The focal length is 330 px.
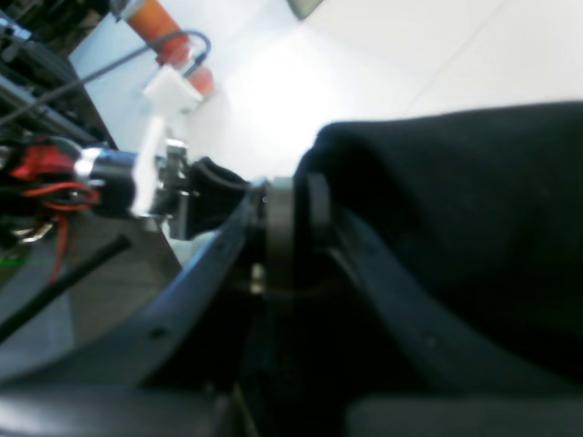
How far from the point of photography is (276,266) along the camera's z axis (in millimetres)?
95

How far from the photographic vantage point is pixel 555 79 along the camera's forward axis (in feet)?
0.859

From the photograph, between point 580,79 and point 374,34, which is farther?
point 374,34

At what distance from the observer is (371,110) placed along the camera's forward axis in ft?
1.113

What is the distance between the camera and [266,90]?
44.0cm

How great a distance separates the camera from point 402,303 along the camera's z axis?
0.210 ft

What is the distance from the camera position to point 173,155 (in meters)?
0.253

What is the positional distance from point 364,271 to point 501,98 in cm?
28.3

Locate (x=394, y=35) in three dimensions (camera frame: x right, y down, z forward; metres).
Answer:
(0.116, -0.207, 0.374)

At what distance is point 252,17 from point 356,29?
0.721 feet

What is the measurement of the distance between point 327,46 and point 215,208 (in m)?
0.281

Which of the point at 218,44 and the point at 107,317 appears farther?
the point at 107,317

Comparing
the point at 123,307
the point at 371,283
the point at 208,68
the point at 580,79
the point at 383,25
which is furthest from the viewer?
the point at 123,307

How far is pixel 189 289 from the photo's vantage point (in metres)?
0.070

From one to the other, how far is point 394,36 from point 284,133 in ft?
0.540

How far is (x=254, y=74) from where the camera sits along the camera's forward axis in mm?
472

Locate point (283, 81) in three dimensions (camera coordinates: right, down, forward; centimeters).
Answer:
(-1.0, -17.8, 43.2)
